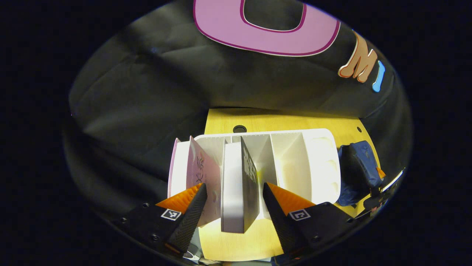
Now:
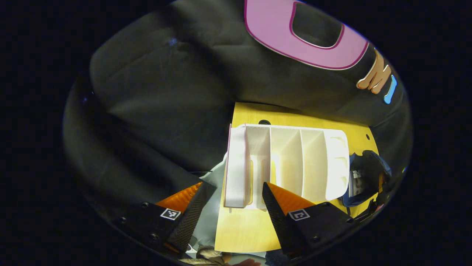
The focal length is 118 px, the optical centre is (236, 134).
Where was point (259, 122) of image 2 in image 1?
[234, 128]
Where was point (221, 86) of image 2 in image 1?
[183, 95]
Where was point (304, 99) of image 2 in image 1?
[281, 98]
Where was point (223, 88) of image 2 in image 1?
[185, 97]
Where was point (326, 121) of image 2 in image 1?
[312, 118]
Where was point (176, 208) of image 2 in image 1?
on the gripper
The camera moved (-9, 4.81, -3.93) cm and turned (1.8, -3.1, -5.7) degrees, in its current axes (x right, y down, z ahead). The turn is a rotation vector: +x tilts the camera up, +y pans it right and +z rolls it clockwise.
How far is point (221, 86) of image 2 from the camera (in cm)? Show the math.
In image 1: (183, 95)
Lens distortion: too large to triangulate
Depth ≈ 39.8 cm
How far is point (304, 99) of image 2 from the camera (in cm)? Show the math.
In image 1: (281, 98)
Lens distortion: too large to triangulate
Depth ≈ 42.3 cm
